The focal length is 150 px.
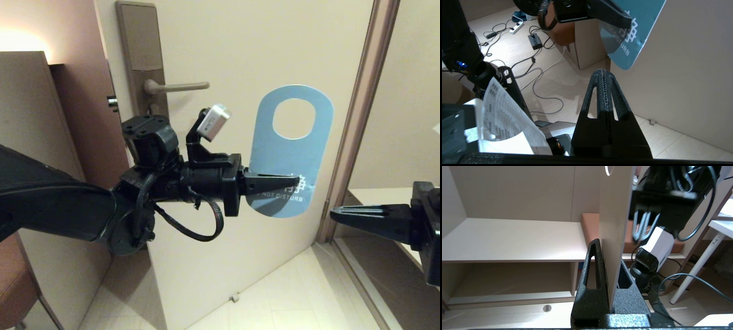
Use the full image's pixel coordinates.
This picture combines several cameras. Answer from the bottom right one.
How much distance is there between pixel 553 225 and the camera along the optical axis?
46.06 inches

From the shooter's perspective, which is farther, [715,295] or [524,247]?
[715,295]

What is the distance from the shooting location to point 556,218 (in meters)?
1.219

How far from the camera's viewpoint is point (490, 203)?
101.3cm

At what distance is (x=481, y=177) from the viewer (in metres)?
0.908

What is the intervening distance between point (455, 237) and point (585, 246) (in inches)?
30.88

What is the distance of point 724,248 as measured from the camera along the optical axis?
1583 millimetres

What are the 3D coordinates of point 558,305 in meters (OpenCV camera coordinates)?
(-0.204, 0.406, 1.093)

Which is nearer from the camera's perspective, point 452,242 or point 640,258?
point 640,258

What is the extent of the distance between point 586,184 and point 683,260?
0.923 m

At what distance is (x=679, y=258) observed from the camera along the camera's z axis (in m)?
1.072

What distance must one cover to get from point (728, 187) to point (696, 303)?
961mm

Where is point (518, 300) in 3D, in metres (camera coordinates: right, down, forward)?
(-0.464, 0.347, 1.016)

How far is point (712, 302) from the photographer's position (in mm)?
1333

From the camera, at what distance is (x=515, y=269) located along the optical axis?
47.49 inches

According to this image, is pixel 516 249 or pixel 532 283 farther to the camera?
pixel 532 283

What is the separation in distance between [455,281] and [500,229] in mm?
427
